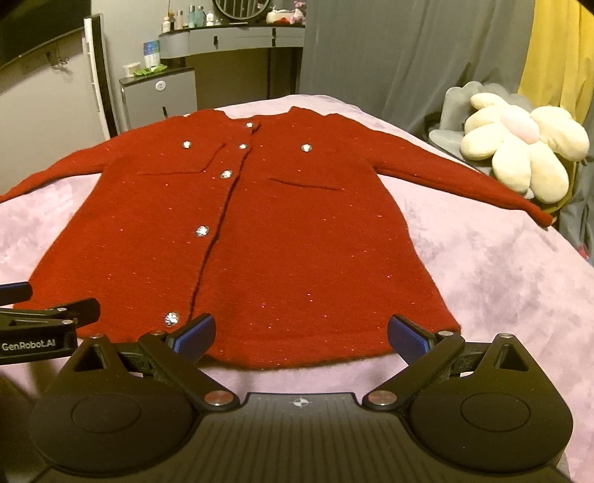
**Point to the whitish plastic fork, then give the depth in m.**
I can't spot any whitish plastic fork.

**Answer this for the image: the fuzzy red knit cardigan at (260, 230) closer to the camera than the surface at (153, 181)? (yes/no)**
Yes

**Give the pixel coordinates of the velvety cloth bedspread.**
(501, 282)

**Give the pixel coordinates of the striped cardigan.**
No striped cardigan in view, so I can't say.

